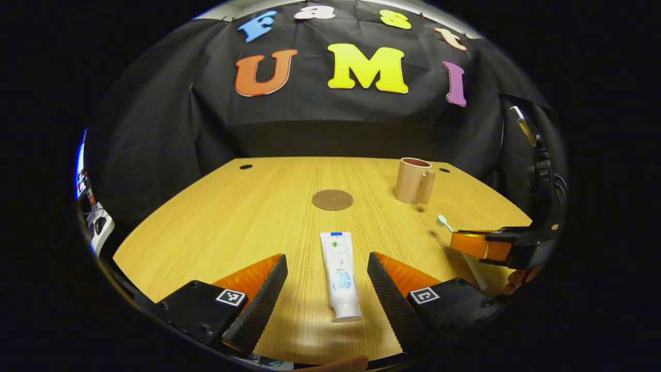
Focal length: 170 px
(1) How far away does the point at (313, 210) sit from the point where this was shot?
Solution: Depth: 316 mm.
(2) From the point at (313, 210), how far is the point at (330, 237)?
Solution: Around 105 mm.
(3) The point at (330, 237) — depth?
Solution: I'd estimate 220 mm.
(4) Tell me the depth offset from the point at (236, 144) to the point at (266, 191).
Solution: Just about -250 mm.
